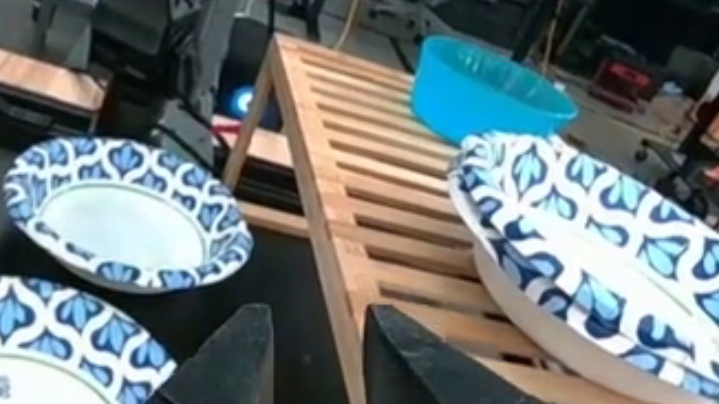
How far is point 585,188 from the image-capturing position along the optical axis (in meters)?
0.42

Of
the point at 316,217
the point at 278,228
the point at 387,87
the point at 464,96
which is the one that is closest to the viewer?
the point at 316,217

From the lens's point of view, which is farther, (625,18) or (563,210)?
(625,18)

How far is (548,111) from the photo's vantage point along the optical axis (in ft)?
1.69

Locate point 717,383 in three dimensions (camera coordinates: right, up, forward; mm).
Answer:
(125, -64, 269)

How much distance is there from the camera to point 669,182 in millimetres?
2719

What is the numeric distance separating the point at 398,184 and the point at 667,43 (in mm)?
4694

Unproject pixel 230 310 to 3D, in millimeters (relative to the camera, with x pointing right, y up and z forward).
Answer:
(-97, -81, 531)

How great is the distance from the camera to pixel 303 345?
532mm

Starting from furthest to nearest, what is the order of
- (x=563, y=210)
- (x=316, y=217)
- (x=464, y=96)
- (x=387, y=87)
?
(x=387, y=87)
(x=464, y=96)
(x=563, y=210)
(x=316, y=217)

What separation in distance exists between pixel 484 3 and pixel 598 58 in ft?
2.77

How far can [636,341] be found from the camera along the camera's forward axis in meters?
0.27

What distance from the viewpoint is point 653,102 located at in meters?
4.72

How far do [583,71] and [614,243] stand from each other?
4560 mm

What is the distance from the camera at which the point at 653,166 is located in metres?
4.11

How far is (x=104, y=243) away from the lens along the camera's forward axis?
522 mm

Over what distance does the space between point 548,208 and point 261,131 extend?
17.64 inches

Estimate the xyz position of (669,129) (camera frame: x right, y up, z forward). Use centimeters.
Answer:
(187.6, 44.2, 470.3)

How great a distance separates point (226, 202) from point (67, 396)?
0.23 metres

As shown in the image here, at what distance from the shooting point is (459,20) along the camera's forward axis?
447.1 centimetres

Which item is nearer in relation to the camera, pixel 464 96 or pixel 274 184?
pixel 464 96

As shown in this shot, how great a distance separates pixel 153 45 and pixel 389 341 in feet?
1.69

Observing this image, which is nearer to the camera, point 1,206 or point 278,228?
point 1,206
